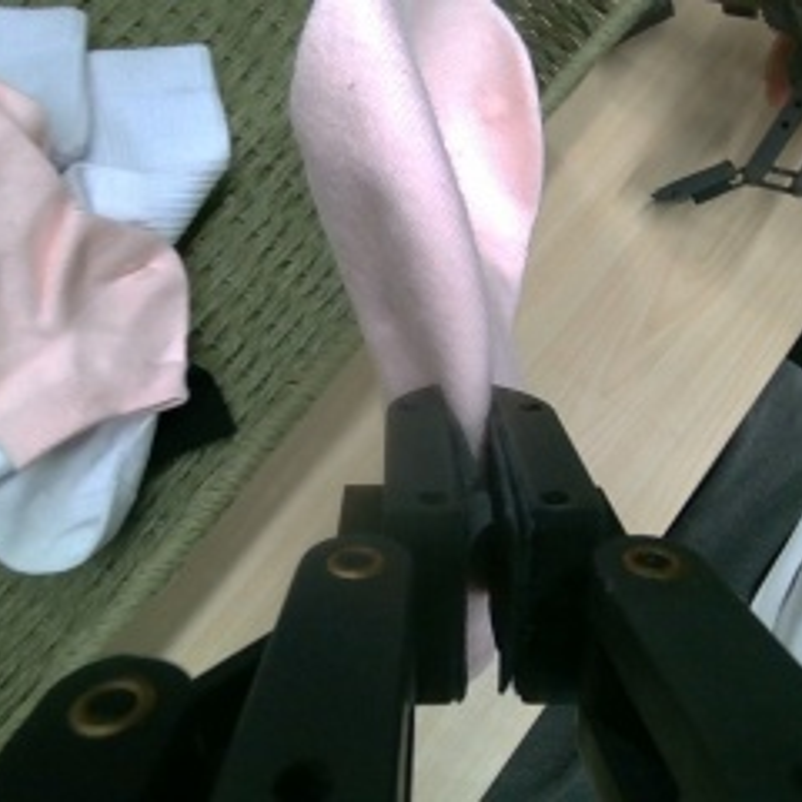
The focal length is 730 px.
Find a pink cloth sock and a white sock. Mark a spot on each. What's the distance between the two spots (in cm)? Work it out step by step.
Pink cloth sock: at (28, 292), depth ≈ 24.9 cm
White sock: at (152, 168), depth ≈ 28.7 cm
Difference in the image plane ≈ 6.2 cm
Depth difference = 28.7 - 24.9 = 3.8 cm
Total distance = √(difference in the image plane² + depth difference²) = √(6.2² + 3.8²) = 7.3 cm
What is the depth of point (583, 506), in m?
0.08
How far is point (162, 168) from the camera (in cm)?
28.7
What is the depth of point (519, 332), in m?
0.35
